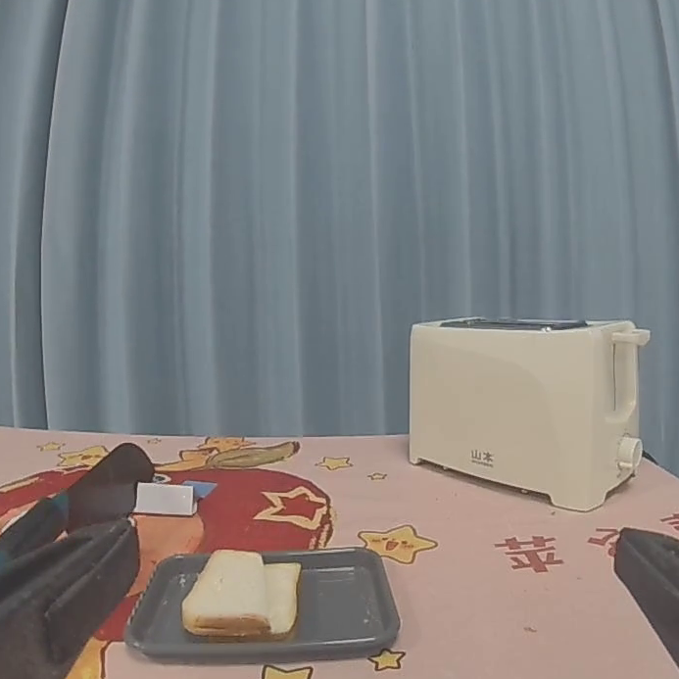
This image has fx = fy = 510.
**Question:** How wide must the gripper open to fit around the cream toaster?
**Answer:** Around 6.1 inches, I'd say.

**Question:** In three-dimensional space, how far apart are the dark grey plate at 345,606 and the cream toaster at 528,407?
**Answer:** approx 9.3 inches

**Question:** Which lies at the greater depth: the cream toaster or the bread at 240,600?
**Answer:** Looks like the cream toaster.

